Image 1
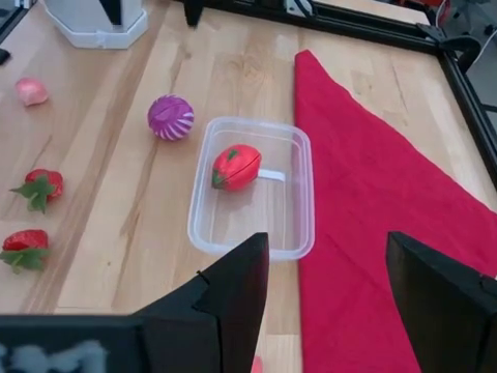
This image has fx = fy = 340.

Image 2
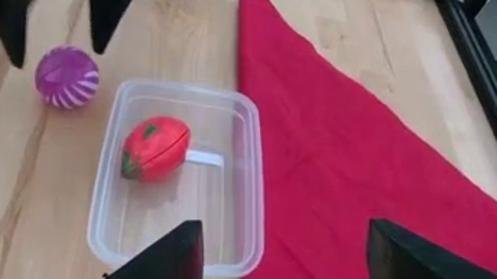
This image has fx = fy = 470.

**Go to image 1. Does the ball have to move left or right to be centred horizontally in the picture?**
right

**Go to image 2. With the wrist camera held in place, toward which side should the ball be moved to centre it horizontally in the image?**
right

